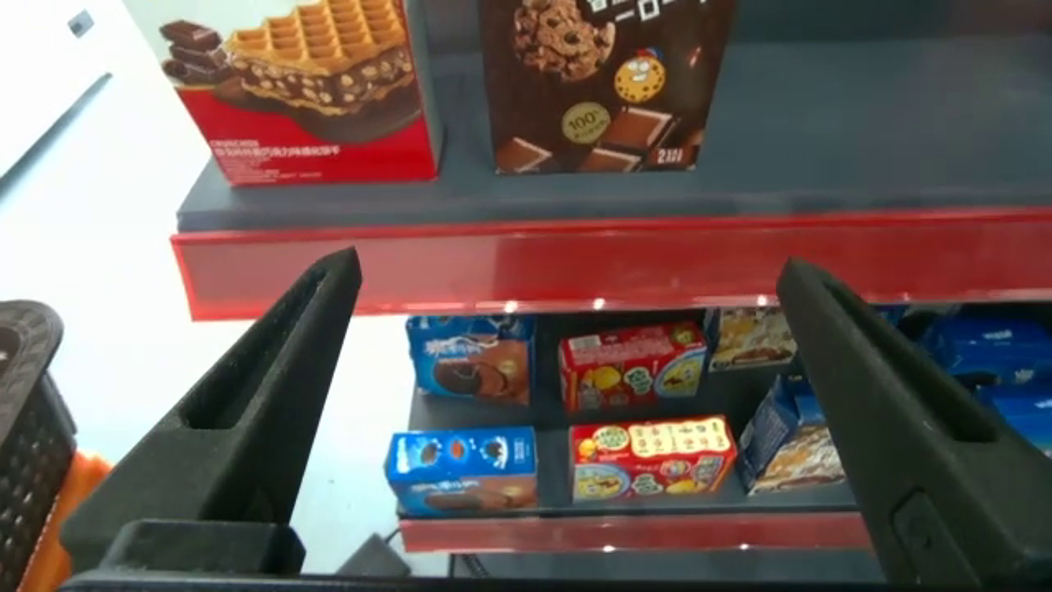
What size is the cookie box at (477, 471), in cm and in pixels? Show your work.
Actual size ≈ 13.4 cm
Edge pixels: (387, 475), (536, 469)
Apparent size = √((536 − 387)² + (475 − 469)²) = 149 px
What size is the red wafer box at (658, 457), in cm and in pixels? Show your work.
Actual size ≈ 14.7 cm
Edge pixels: (572, 463), (734, 453)
Apparent size = √((734 − 572)² + (463 − 453)²) = 162 px
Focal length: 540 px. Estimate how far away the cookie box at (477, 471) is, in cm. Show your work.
Depth = focal length × actual size / apparent size = 540 × 13.4 / 149 = 48.6 cm
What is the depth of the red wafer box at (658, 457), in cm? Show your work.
Depth = focal length × actual size / apparent size = 540 × 14.7 / 162 = 49.0 cm
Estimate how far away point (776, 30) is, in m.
0.31
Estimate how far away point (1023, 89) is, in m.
0.27
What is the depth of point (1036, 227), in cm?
22.5
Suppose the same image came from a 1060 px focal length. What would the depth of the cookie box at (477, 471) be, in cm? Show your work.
Depth = focal length × actual size / apparent size = 1060 × 13.4 / 149 = 95.3 cm
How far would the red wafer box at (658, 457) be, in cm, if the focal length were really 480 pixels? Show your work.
Depth = focal length × actual size / apparent size = 480 × 14.7 / 162 = 43.6 cm
